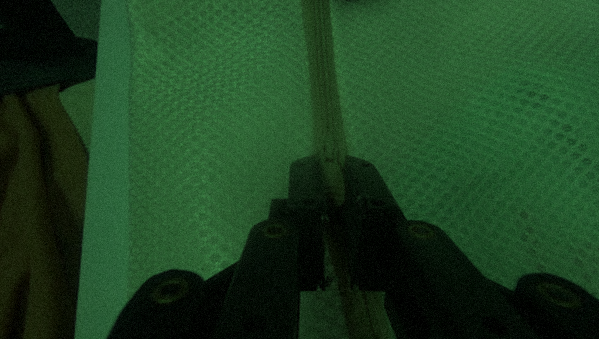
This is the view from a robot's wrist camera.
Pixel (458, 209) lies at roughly 4.5 inches from the camera.
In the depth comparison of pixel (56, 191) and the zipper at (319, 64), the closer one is the zipper at (319, 64).
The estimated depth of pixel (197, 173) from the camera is 4.7 inches.
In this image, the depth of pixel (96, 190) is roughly 4.9 inches.
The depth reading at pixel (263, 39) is 5.4 inches.
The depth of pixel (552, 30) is 5.4 inches.
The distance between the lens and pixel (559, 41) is 5.3 inches.
